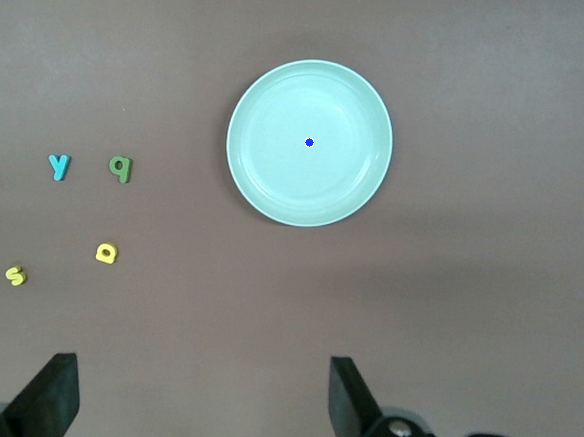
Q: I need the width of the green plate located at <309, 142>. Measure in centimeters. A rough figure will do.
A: roughly 20 centimetres
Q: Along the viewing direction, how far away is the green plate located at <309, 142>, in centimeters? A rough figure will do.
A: roughly 53 centimetres
